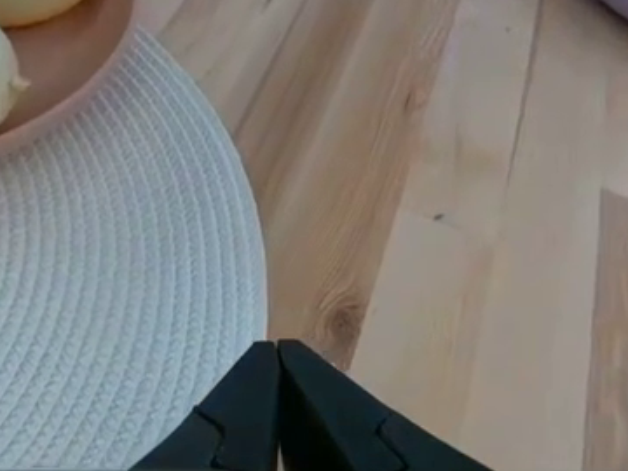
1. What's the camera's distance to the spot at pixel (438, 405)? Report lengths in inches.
Looks like 8.0 inches.
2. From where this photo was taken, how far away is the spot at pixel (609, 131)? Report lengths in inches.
Approximately 12.1 inches.
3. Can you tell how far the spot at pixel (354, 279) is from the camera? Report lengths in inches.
The depth is 8.7 inches.
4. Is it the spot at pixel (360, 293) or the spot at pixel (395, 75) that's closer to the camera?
Closer: the spot at pixel (360, 293)
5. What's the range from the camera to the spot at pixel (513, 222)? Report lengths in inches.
Maybe 10.2 inches.
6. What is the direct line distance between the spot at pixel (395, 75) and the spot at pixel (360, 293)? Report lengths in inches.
Looks like 4.9 inches.
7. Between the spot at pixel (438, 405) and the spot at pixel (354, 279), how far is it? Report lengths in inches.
It's about 2.1 inches.
